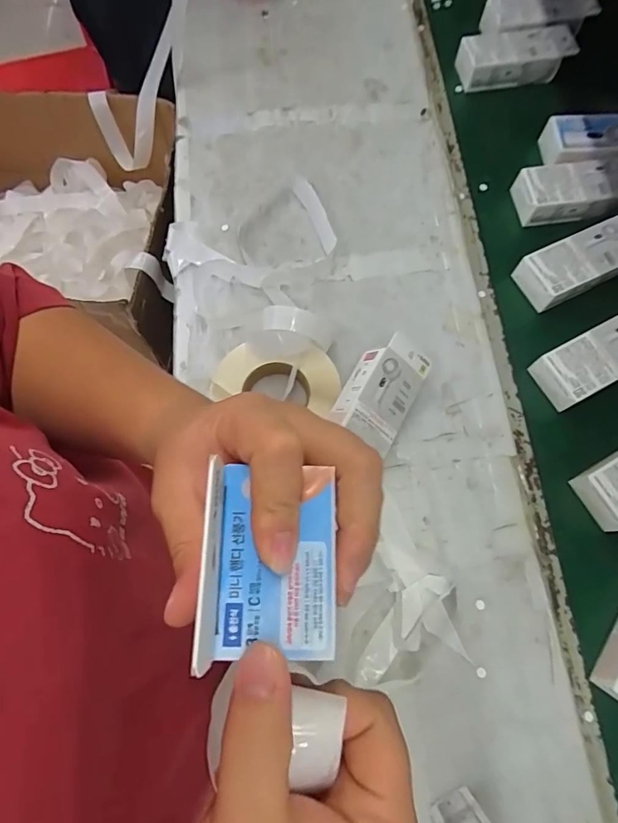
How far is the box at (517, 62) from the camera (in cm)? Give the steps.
Opposite edges: (455, 65), (578, 51)
Actual size ≈ 20.4 cm
Apparent size = √((578 - 455)² + (65 - 51)²) = 124 px
Focal length ≈ 460 px
Depth = focal length · actual size / apparent size = 460 · 20.4 / 124 = 75.7 cm
